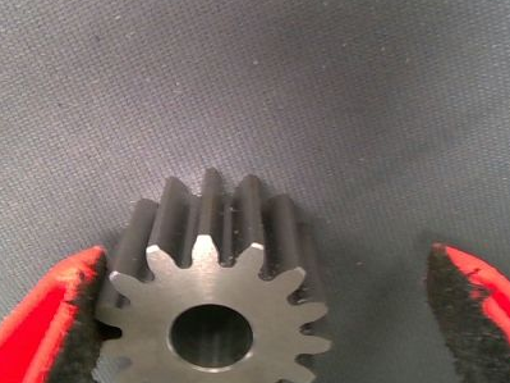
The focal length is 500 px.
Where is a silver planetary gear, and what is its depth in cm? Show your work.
Pixel: (212, 300)
Endpoints: (98, 318), (316, 274)
Span in the image = √((316 - 98)² + (318 - 274)²) = 222 px
Physical span ≈ 3.8 cm
Distance = focal length × physical span / span in the image = 500 × 3.8 / 222 = 8.6 cm
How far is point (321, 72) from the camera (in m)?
0.092
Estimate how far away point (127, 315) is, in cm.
8.2
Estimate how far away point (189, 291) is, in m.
0.080
